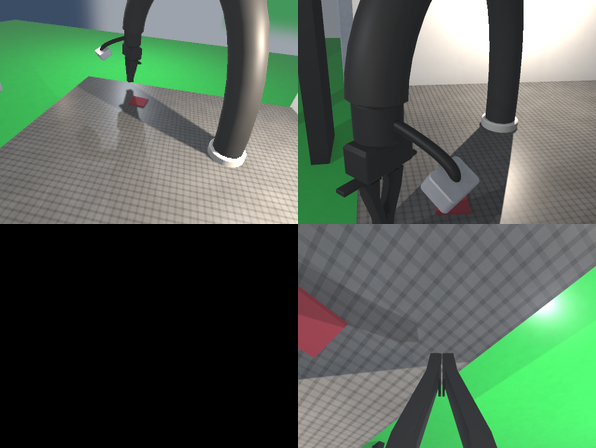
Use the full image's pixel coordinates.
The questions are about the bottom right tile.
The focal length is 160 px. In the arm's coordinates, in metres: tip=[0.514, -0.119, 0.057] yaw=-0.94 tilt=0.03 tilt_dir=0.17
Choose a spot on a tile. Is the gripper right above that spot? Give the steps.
Tile: pixel (308, 320)
Going straight down, the gripper lands at: (441, 347)
Error right in the image ~ -0.117 m
Error up in the image ~ 0.032 m
Image right, in the arm's axes = (cos(yaw), sin(yaw)) = (cos(-0.94), sin(-0.94)) = (0.590, -0.808)
Image up, in the arm's axes = (-sin(yaw), cos(yaw)) = (0.808, 0.590)
Move = error right * image right + error up * image up = -0.117 * (0.590, -0.808) + 0.032 * (0.808, 0.590) = (-0.043, 0.113) m
New position = tip + move = (0.514, -0.119) + (-0.043, 0.113) = (0.471, -0.006) m
Distance to move = sqrt((-0.043)**2 + 0.113**2) = 0.121 m
Lined up (within 0.02 m)? 0.121 >= 0.02, so no
